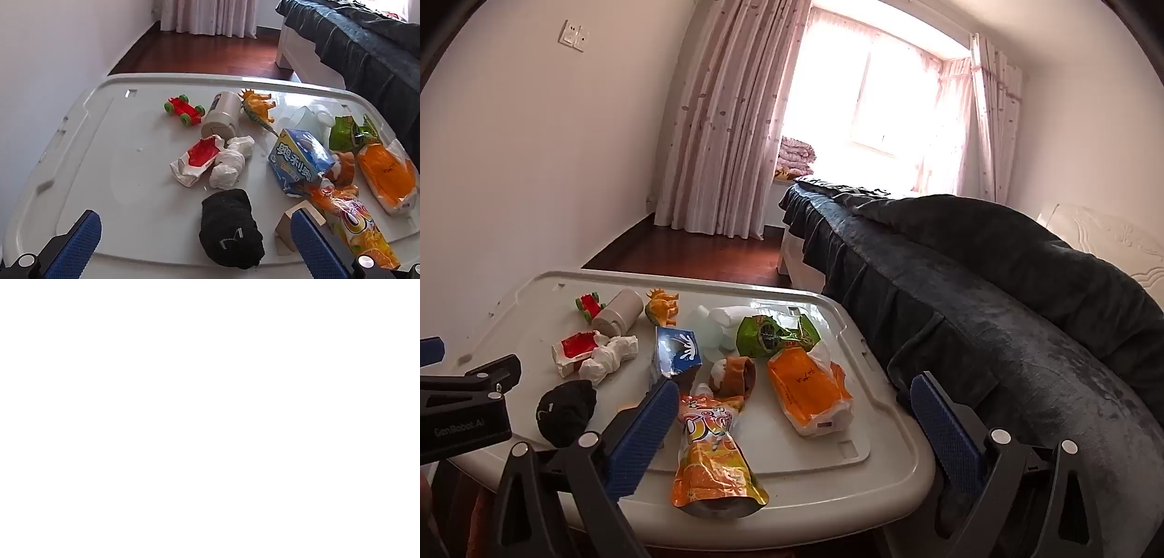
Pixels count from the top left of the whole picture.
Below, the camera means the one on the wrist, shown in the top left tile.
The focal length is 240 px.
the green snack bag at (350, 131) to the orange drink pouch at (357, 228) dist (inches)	7
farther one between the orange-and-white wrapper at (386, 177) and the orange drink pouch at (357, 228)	orange-and-white wrapper
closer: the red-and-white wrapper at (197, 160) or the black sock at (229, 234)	black sock
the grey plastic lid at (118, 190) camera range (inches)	11
